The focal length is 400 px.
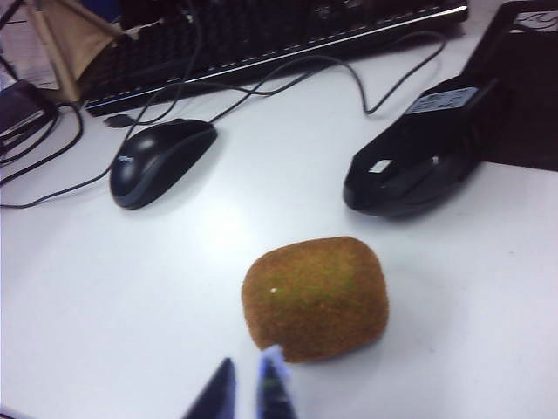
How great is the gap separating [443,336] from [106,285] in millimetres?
226

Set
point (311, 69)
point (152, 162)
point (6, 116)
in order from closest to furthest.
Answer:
1. point (152, 162)
2. point (311, 69)
3. point (6, 116)

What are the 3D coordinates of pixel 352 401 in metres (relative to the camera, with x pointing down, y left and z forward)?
(0.089, -0.032, 0.183)

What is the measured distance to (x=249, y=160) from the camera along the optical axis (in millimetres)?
335

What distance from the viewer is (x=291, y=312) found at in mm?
170

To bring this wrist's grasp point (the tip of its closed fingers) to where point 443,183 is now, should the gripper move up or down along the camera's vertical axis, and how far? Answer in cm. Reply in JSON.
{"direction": "up", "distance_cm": 5.0}

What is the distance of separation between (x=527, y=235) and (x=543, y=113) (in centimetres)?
10.0

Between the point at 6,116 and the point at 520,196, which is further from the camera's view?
the point at 6,116

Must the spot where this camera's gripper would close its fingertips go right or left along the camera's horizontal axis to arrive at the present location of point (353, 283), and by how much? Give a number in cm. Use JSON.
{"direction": "right", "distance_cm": 3.8}

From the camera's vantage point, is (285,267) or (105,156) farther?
(105,156)

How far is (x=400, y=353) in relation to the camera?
19.1 cm

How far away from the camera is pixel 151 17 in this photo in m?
0.583

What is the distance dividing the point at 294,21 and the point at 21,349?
1.196 ft

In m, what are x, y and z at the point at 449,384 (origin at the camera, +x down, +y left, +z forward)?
(0.078, -0.073, 0.175)

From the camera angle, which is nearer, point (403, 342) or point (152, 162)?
point (403, 342)

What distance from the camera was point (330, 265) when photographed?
173 mm

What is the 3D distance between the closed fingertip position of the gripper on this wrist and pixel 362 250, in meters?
0.097

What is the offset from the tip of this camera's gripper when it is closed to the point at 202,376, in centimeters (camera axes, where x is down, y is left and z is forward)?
(5.4, 3.5, 12.0)

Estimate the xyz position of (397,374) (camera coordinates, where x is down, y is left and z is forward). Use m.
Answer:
(0.077, -0.053, 0.185)

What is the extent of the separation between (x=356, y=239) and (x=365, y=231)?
0.058 meters

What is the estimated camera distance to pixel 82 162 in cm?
42.8

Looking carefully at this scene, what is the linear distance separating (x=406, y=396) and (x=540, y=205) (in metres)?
0.129

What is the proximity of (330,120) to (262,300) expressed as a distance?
8.01 inches

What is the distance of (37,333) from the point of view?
278 mm

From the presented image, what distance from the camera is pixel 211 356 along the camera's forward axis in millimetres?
222

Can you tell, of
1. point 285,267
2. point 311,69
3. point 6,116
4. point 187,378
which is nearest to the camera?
point 285,267

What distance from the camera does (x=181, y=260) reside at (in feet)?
0.921
